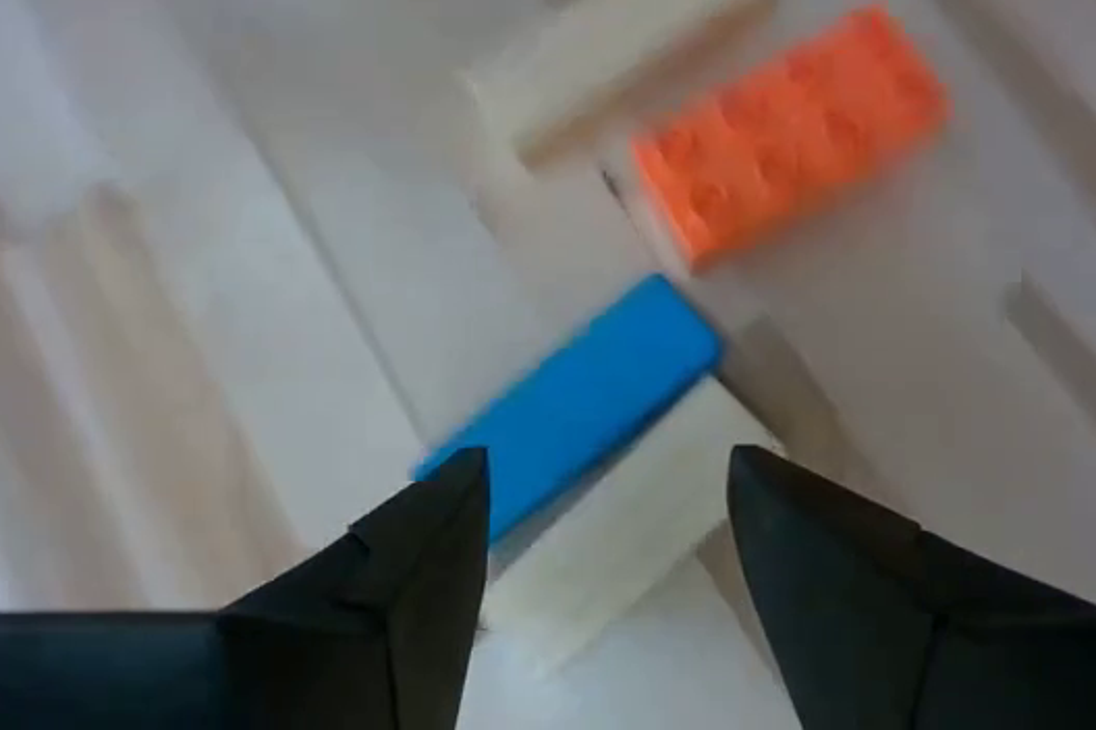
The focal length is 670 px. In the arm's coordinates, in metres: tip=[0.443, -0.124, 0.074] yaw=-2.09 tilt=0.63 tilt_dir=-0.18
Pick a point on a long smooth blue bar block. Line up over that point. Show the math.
Long smooth blue bar block: at (573, 405)
Where the gripper would land: (639, 492)
Gap right in the image ≈ -0.014 m
Gap up in the image ≈ 0.020 m
Image right, in the arm's axes = (cos(yaw), sin(yaw)) = (cos(-2.09), sin(-2.09)) = (-0.496, -0.868)
Image up, in the arm's axes = (-sin(yaw), cos(yaw)) = (0.868, -0.496)
Move = gap right · image right + gap up · image up = -0.014 · (-0.496, -0.868) + 0.020 · (0.868, -0.496) = (0.024, 0.002) m
New position = tip + move = (0.443, -0.124) + (0.024, 0.002) = (0.467, -0.122) m
Length of the move = √(0.024² + 0.002²) = 0.024 m
Already lined up (within 0.02 m)? 0.024 ≥ 0.02, so no
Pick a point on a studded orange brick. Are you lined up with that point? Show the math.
Studded orange brick: at (787, 131)
Where the gripper would land: (639, 492)
Gap right in the image ≈ 0.037 m
Gap up in the image ≈ 0.078 m
Image right, in the arm's axes = (cos(yaw), sin(yaw)) = (cos(-2.09), sin(-2.09)) = (-0.496, -0.868)
Image up, in the arm's axes = (-sin(yaw), cos(yaw)) = (0.868, -0.496)
Move = gap right · image right + gap up · image up = 0.037 · (-0.496, -0.868) + 0.078 · (0.868, -0.496) = (0.049, -0.071) m
New position = tip + move = (0.443, -0.124) + (0.049, -0.071) = (0.492, -0.195) m
Length of the move = √(0.049² + (-0.071)²) = 0.086 m
Lined up (within 0.02 m)? 0.086 ≥ 0.02, so no
